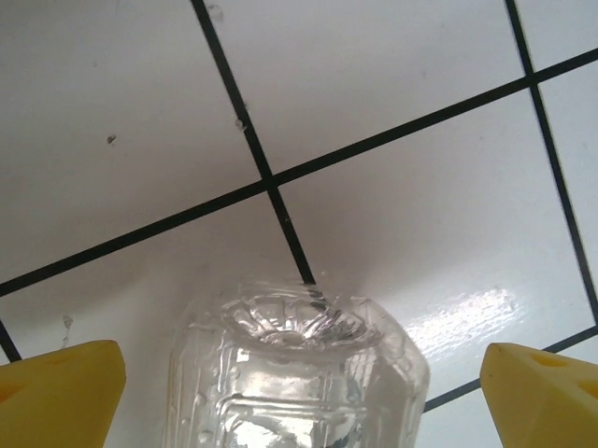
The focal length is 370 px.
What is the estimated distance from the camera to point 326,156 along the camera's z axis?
12.4 centimetres

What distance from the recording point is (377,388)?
13.3 cm

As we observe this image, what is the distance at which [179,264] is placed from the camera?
12.3cm

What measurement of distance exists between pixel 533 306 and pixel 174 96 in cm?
15.0

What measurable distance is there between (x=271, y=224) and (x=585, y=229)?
11.8cm

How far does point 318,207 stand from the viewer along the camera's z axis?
0.414ft

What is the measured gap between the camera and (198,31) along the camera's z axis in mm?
116

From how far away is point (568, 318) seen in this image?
0.465 feet

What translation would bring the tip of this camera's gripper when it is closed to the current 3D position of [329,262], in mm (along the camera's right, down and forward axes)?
(10, -21, 35)

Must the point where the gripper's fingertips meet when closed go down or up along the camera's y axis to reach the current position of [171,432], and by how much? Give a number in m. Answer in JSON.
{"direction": "down", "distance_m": 0.039}

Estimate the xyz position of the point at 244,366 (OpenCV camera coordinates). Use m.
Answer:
(-0.018, 0.048, 0.126)

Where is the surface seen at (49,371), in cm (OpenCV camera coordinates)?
(-5.0, 2.9, 7.4)

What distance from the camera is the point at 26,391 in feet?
0.218

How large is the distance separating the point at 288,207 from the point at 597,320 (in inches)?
5.09

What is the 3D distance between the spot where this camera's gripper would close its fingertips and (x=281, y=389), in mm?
40

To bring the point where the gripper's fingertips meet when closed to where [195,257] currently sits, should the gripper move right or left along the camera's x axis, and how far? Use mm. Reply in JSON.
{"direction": "left", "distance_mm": 35}

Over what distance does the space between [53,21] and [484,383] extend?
160mm

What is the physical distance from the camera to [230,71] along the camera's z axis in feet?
0.387

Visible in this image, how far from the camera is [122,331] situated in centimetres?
12.4

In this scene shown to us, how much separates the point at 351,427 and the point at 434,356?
40mm

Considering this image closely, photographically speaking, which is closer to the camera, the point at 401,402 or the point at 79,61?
the point at 79,61

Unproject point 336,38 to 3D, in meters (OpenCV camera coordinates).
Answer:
(0.013, -0.061, 0.120)

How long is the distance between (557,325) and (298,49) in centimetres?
14.0
